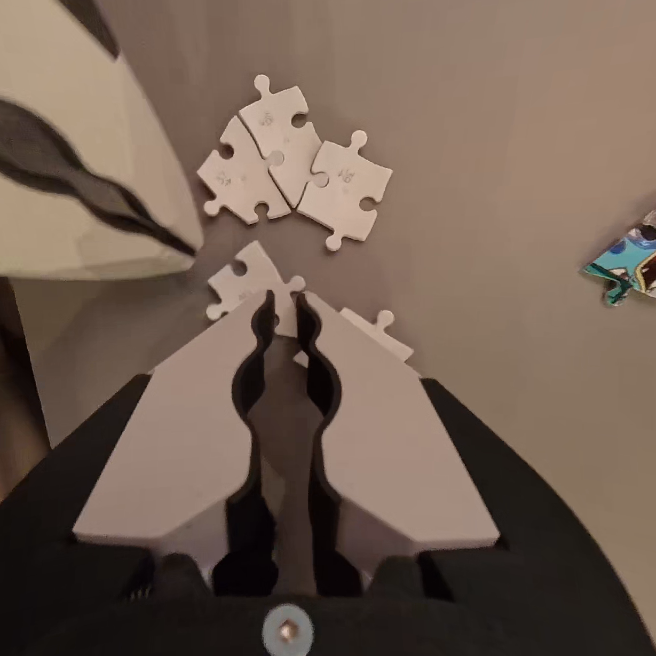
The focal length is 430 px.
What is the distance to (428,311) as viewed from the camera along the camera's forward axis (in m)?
0.15

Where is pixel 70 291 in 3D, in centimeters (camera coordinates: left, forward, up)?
(10.1, 15.8, 1.4)

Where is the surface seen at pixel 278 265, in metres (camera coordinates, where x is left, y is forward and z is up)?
(0.020, 0.157, 0.023)

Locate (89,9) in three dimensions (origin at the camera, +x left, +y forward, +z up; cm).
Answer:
(5.2, 9.0, 6.9)

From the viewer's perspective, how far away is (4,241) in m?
0.10

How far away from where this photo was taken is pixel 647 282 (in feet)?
0.48

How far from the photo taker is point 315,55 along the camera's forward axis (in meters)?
0.16

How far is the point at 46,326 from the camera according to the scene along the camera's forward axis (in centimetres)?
15.7

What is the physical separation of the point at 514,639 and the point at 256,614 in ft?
0.10

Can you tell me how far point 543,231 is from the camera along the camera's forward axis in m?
0.15

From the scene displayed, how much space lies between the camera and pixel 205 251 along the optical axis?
0.16m

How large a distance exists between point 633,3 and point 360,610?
20.5cm

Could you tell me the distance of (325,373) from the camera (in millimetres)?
101

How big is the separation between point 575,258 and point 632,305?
0.91 inches

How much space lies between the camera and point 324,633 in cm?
4.9
